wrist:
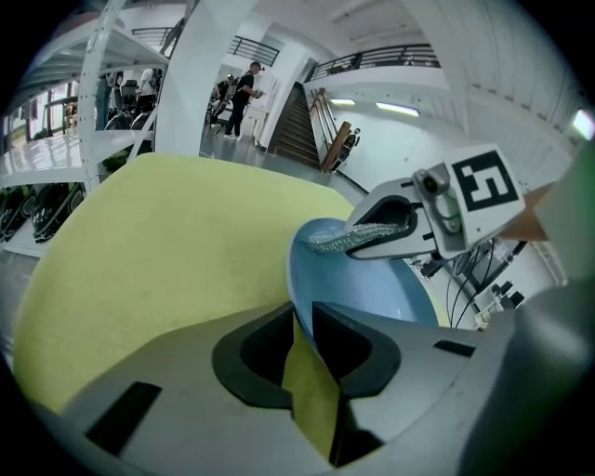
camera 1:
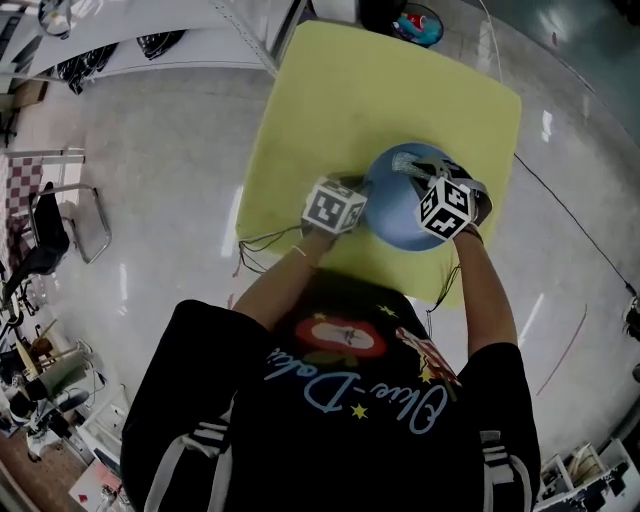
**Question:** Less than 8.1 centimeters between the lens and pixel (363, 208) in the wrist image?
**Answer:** nope

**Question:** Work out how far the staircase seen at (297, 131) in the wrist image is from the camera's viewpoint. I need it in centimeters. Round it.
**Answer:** The depth is 304 centimeters.

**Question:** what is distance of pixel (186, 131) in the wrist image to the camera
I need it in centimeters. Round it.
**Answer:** It's about 53 centimeters away.

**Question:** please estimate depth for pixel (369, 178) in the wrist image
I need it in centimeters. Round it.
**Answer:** That's 347 centimeters.

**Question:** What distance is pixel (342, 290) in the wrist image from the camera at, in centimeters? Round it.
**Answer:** About 16 centimeters from the camera.

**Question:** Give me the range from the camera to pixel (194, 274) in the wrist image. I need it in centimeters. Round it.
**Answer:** About 11 centimeters.

